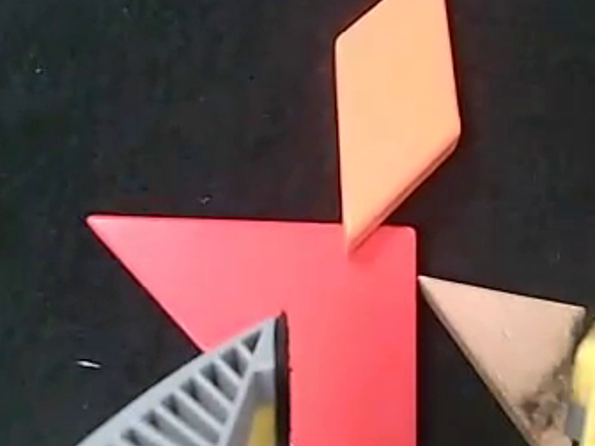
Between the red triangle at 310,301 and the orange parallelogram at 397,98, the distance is 2in.
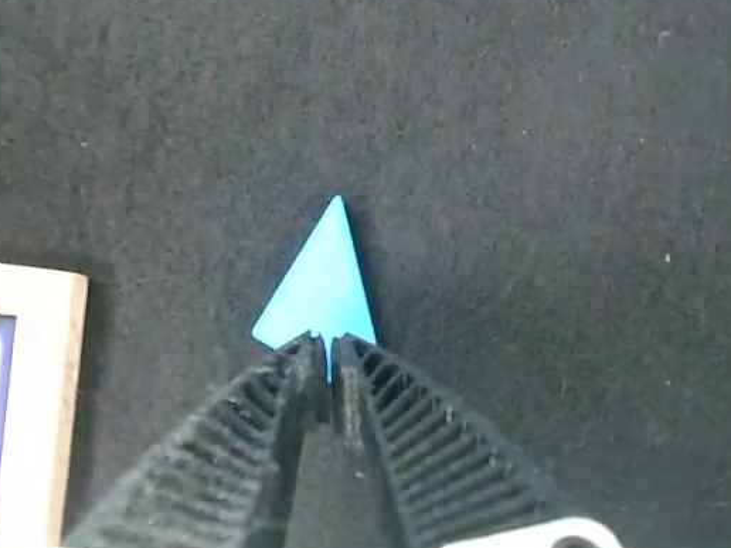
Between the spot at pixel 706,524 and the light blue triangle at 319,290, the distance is 4in.
